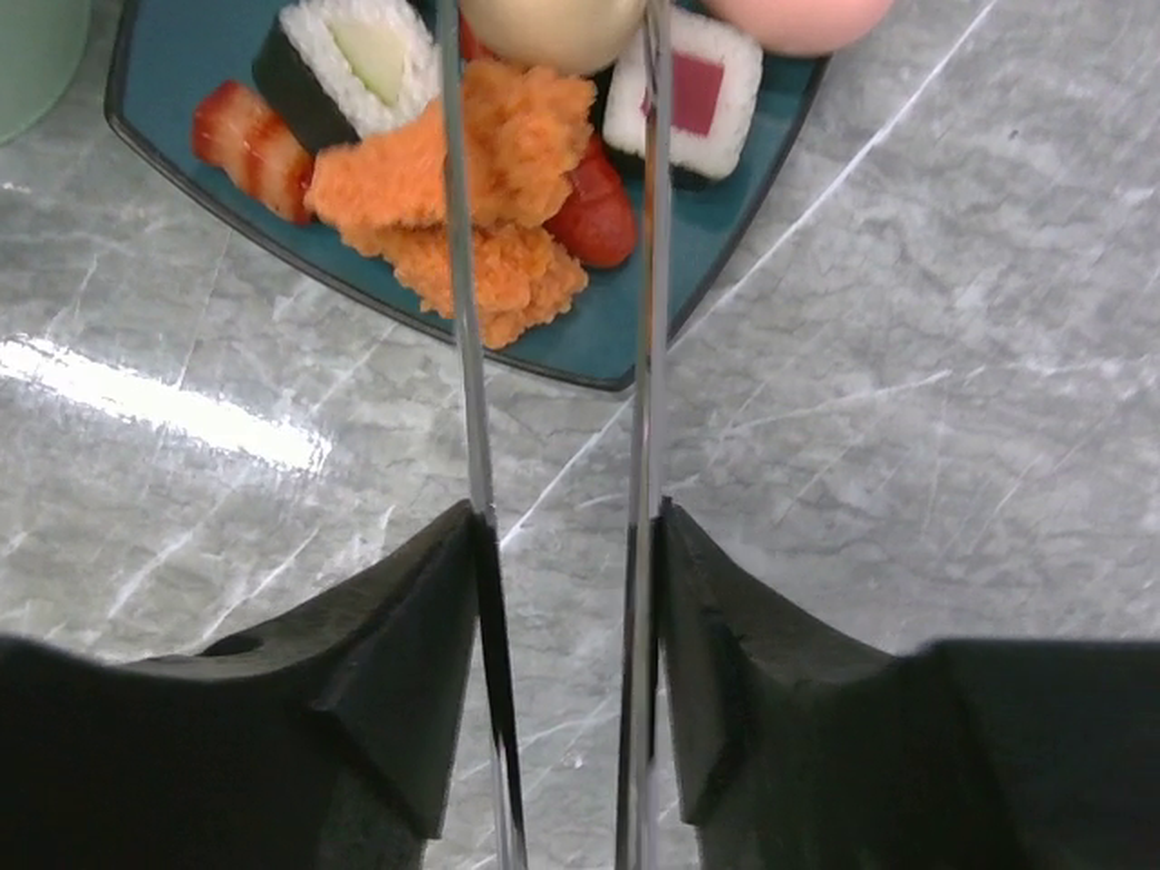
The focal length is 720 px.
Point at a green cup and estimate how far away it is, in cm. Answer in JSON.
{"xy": [42, 31], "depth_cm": 19.2}
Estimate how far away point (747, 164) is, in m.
0.227
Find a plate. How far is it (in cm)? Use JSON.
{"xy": [178, 49], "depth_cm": 19.3}
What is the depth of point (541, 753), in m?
0.272
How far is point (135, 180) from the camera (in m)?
0.216
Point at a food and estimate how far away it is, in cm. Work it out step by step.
Location: (243, 136)
Edge pixels: (237, 185), (284, 123)
Span in pixels = sqrt((284 - 237)^2 + (185 - 123)^2) = 78 px
Real span: about 2.2 cm
Depth = focal length * real span / span in pixels = 720 * 2.2 / 78 = 20.3 cm
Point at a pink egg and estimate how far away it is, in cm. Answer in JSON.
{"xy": [794, 35], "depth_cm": 19.8}
